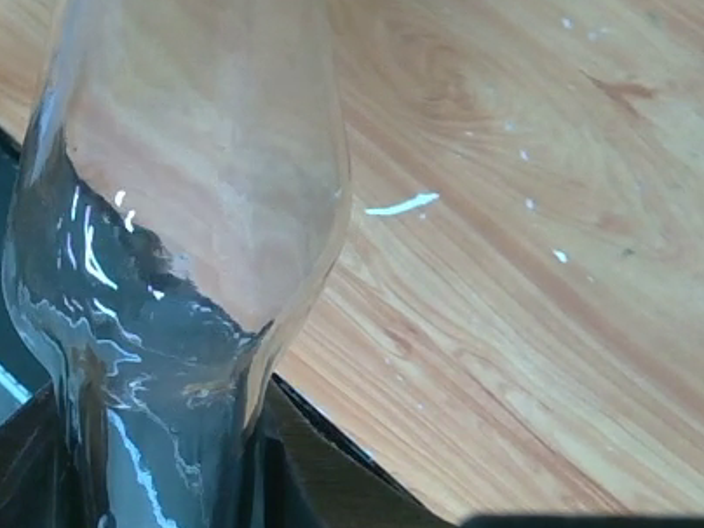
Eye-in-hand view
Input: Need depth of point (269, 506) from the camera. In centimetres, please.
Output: roughly 10.0 cm
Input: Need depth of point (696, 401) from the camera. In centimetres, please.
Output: roughly 35.3 cm
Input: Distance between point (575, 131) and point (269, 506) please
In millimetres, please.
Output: roughly 274 mm
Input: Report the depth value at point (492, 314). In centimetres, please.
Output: roughly 36.4 cm
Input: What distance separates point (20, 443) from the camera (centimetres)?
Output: roughly 9.3 cm
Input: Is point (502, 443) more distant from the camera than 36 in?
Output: no
